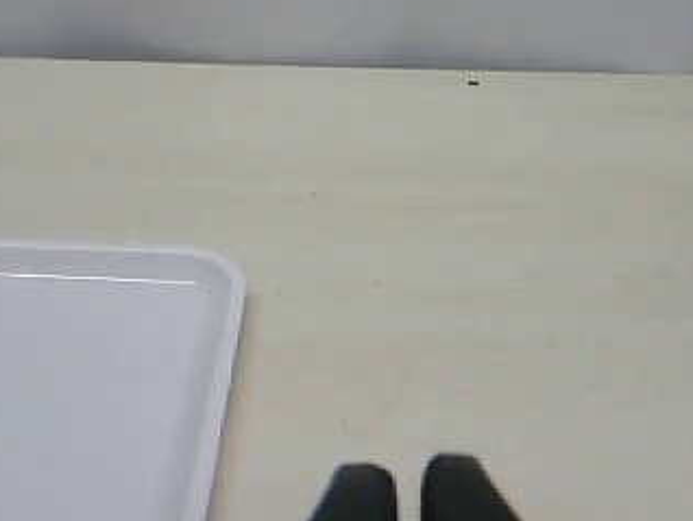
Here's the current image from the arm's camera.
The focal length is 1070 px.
[request] i need the depth for point 127,118
(Unit: millimetres)
[reply] 605
[request] please estimate depth for point 550,480
(Unit: millimetres)
[reply] 376
[request] camera to point 436,321 distance pls
(Unit: millimetres)
[reply] 454
[request] Compare point 569,474 with point 57,97: which one is closer to the camera?
[reply] point 569,474
[request] Estimate how far from the lens point 295,474 is. (Unit: millimetres)
[reply] 374
[request] Please report the distance between the lens and point 88,469. (Unit: millimetres)
[reply] 371
[request] how far away is point 88,469 from point 295,474
(Unit: millimetres)
[reply] 71
[request] Checking: how far is point 436,321 from point 550,480 (millimetres)?
[reply] 99
